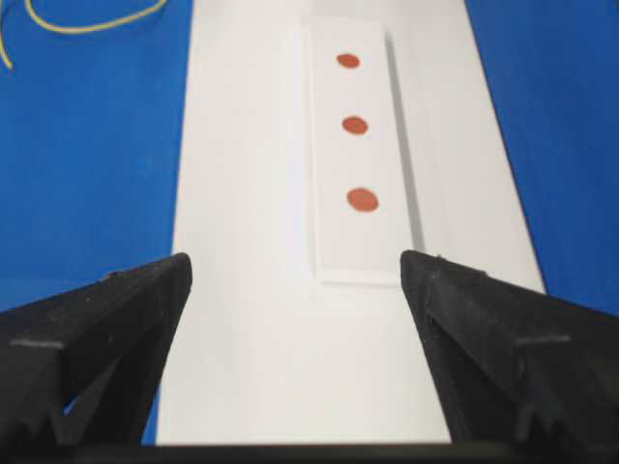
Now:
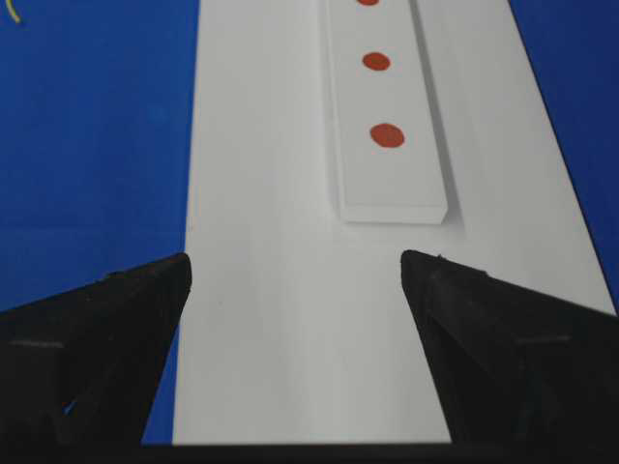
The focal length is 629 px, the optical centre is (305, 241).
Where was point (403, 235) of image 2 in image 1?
[374, 296]
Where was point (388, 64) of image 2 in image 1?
[366, 128]
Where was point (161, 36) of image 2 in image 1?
[150, 86]
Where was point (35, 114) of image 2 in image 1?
[27, 162]
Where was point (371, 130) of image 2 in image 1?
[348, 193]
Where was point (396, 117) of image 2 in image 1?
[371, 181]
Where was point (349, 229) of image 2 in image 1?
[323, 289]
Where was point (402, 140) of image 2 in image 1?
[377, 205]
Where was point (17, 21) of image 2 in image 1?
[10, 67]
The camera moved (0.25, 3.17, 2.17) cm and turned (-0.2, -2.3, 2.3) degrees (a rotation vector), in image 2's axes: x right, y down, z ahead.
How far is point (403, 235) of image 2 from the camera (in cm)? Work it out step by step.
Match in image 1: (374, 296)
Lens distortion: small
Without the rotation = (374, 296) rotated by (0.2, 2.3, -2.3) degrees = (402, 291)
Shift in y = 291 - 235 = 56 px
Pixels from centre = 291 - 241 = 50 px
Depth = (focal length × move down - pixels from centre × move ahead) / shift = (629 × 3.17 - 50 × 2.17) / 56 = (1993.93 - 108.5) / 56 = 1885.43 / 56 = 33.7 cm
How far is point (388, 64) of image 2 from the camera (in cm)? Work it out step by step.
Match in image 1: (366, 128)
Lens distortion: small
Without the rotation = (366, 128) rotated by (0.2, 2.3, -2.3) degrees = (387, 122)
Shift in y = 122 - 64 = 58 px
Pixels from centre = 122 - 241 = -119 px
Depth = (focal length × move down - pixels from centre × move ahead) / shift = (629 × 3.17 - (-119) × 2.17) / 58 = (1993.93 - (-258.23)) / 58 = 2252.16 / 58 = 38.8 cm
